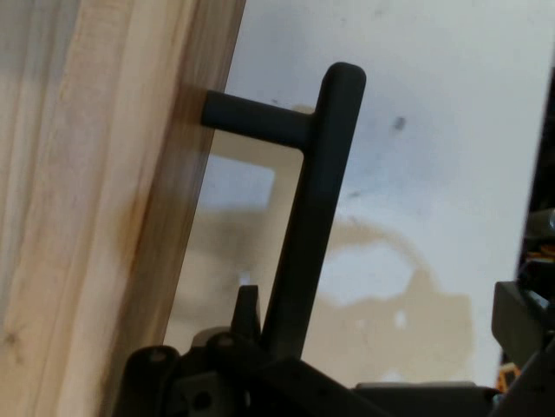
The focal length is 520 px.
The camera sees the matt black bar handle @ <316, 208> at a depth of 19.0 cm.
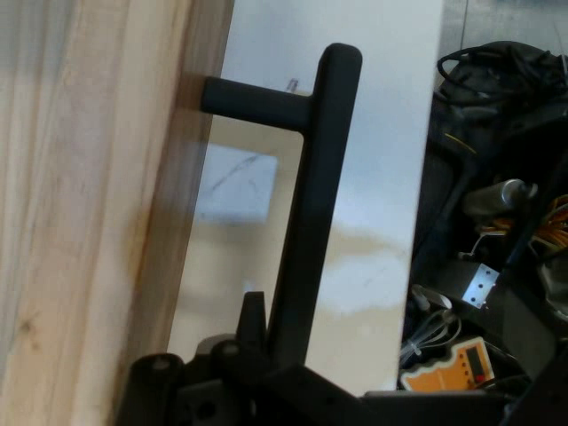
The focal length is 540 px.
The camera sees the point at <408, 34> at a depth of 27.1 cm.
